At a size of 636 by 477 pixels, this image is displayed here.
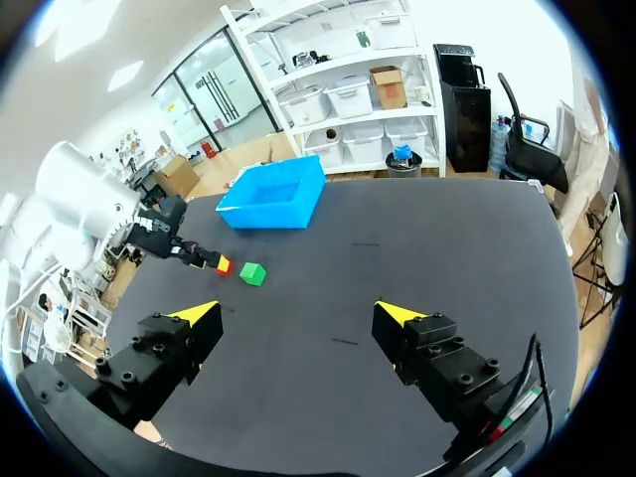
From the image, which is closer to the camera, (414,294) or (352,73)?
(414,294)

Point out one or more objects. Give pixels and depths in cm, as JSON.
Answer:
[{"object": "cubes", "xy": [252, 273], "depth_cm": 34.7}]

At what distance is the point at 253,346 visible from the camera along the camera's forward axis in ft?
0.924

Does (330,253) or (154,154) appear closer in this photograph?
(330,253)

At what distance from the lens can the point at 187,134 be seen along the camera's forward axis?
3.702 m

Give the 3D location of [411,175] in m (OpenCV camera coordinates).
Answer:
(0.674, -0.362, 1.189)

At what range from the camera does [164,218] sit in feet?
0.924

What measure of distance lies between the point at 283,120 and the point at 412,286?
4.998 ft

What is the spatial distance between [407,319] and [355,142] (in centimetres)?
151.4

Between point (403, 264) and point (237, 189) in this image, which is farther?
point (237, 189)

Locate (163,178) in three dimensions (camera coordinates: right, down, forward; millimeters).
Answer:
(-2295, -864, 2742)

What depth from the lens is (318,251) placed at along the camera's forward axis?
0.365 m

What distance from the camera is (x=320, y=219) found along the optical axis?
0.419 metres

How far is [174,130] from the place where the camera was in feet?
11.913

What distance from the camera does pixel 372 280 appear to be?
0.289 metres

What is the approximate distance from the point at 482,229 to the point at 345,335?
27.6 centimetres

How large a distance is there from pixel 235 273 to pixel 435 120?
150.6 centimetres

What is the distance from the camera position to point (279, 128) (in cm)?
335.9
